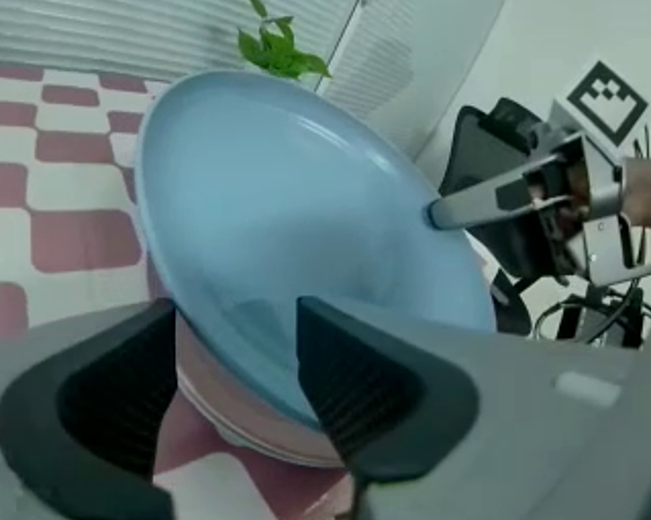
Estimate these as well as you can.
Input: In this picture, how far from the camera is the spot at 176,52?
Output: The spot at 176,52 sits about 44.8 cm away.
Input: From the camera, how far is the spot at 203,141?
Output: The depth is 15.1 cm.
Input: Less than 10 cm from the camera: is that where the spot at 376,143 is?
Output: nope
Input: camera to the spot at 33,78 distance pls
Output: 26.1 cm.
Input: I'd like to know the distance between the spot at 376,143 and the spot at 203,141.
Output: It comes to 16.4 cm.
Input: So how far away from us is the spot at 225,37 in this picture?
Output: Around 49.2 cm.
